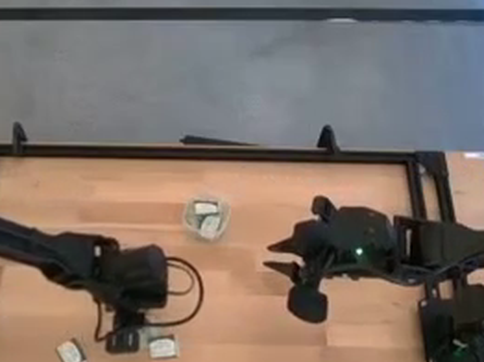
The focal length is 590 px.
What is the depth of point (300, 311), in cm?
82.8
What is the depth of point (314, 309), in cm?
84.3
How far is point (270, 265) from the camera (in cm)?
91.1
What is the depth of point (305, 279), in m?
0.86
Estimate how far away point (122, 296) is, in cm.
93.0
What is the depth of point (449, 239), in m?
0.75
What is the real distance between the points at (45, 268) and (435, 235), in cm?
52.1
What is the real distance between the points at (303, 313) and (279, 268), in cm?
9.2
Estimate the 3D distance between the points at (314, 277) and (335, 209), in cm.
11.3
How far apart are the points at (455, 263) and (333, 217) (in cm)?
20.1
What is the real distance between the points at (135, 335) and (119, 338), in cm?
2.8
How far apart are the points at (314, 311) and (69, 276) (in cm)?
35.1
